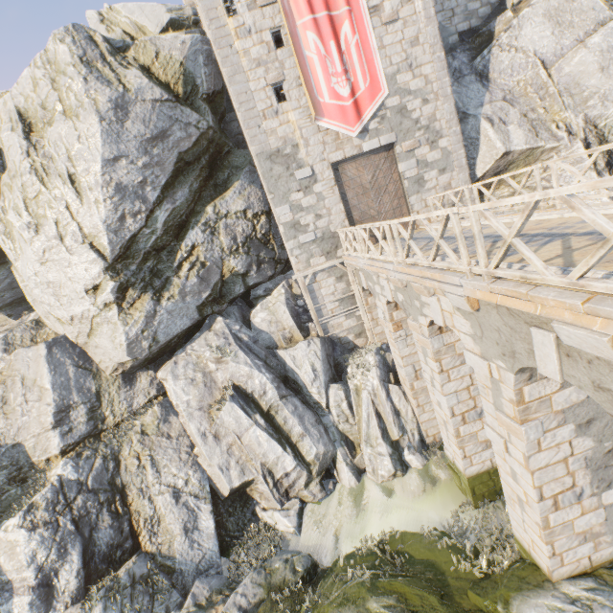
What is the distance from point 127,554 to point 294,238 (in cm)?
1377

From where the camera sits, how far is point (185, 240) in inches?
538

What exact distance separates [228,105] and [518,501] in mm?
18558

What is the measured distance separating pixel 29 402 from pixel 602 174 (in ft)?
85.5

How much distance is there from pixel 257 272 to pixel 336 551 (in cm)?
1156

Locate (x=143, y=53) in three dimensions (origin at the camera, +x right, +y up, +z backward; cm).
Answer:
(-745, 1156, -1398)

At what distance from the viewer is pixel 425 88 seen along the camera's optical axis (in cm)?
1319

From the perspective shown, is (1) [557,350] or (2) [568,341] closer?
(2) [568,341]

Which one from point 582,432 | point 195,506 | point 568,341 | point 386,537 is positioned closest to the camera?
point 568,341

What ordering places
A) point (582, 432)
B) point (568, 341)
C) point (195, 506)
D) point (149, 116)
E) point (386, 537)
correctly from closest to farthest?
point (568, 341), point (582, 432), point (386, 537), point (195, 506), point (149, 116)

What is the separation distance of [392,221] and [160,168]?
10.8 metres

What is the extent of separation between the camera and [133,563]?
10.8m

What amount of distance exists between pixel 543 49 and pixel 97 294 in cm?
2236

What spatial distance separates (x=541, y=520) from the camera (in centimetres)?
616

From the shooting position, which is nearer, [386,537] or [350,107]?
[386,537]

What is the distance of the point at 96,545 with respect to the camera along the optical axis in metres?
11.1

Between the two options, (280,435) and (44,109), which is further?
(44,109)

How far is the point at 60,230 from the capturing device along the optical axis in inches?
506

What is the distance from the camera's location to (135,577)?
10.5 meters

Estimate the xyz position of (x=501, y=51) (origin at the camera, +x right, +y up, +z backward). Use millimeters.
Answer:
(9256, 12121, -14555)

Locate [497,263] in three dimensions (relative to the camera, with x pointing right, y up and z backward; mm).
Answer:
(2713, 605, -4352)

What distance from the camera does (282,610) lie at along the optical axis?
28.1ft

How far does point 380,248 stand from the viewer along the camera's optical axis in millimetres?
8852
